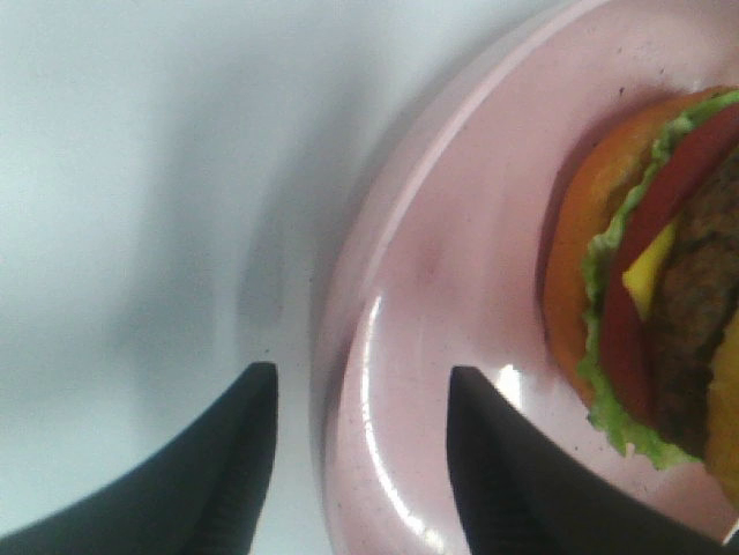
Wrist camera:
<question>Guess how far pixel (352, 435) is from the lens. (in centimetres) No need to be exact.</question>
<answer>15 cm.</answer>
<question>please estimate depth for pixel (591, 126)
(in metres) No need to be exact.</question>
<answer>0.17 m.</answer>
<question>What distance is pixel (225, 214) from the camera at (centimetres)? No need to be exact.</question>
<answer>13 cm.</answer>
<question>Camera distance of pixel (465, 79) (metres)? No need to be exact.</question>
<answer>0.15 m.</answer>
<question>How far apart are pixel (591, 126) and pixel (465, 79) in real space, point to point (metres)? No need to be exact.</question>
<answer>0.04 m.</answer>
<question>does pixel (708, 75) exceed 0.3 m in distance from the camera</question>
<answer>Nope.</answer>
